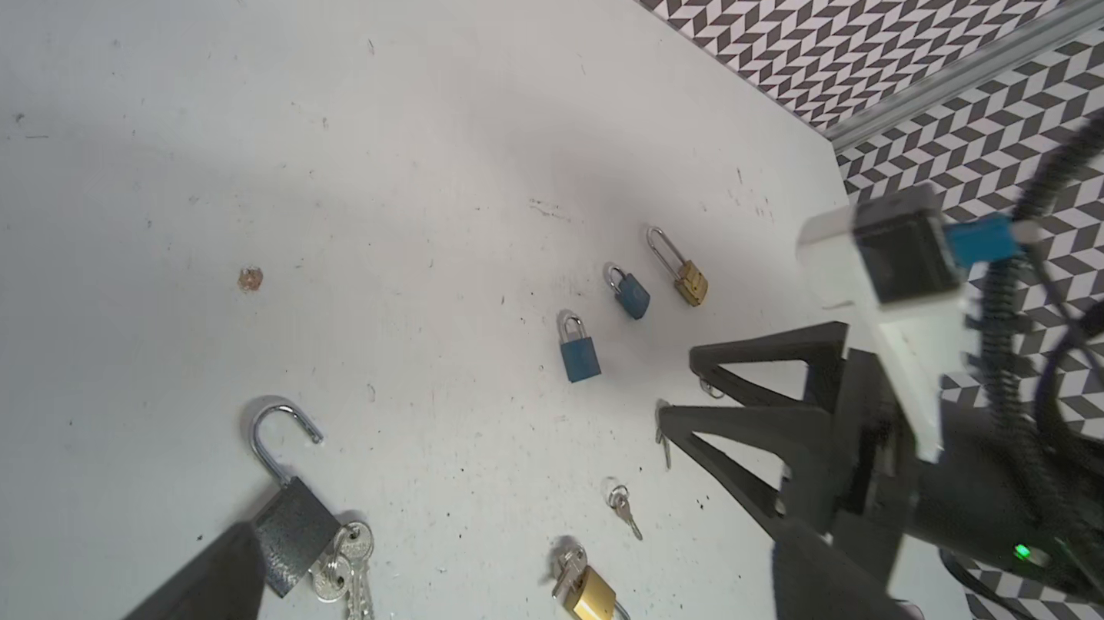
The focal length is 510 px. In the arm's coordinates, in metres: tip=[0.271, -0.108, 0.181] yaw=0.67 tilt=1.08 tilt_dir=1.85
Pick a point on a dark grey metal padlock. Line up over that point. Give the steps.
Dark grey metal padlock: pixel (293, 536)
Going straight down, the gripper lands at: (274, 550)
Error right in the image ≈ 0.004 m
Error up in the image ≈ 0.005 m
Image right, in the arm's axes = (cos(yaw), sin(yaw)) = (cos(0.67), sin(0.67)) = (0.784, 0.621)
Image up, in the arm's axes = (-sin(yaw), cos(yaw)) = (-0.621, 0.784)
Move = error right × image right + error up × image up = 0.004 × (0.784, 0.621) + 0.005 × (-0.621, 0.784) = (0.000, 0.006) m
New position = tip + move = (0.271, -0.108) + (0.000, 0.006) = (0.271, -0.102) m
Length of the move = √(0.000² + 0.006²) = 0.006 m
Lined up before moving (within 0.02 m)? 0.006 < 0.02, so yes
